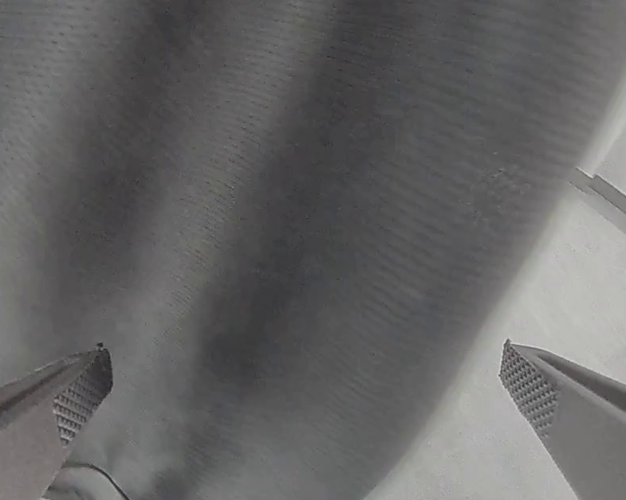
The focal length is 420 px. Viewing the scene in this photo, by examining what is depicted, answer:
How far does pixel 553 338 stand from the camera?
829mm

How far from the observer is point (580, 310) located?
98.0cm

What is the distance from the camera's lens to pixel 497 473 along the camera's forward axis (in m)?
0.523

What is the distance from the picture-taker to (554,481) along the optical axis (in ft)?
1.785

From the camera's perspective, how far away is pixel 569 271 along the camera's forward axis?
3.750ft

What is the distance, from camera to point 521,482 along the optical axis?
0.524 meters
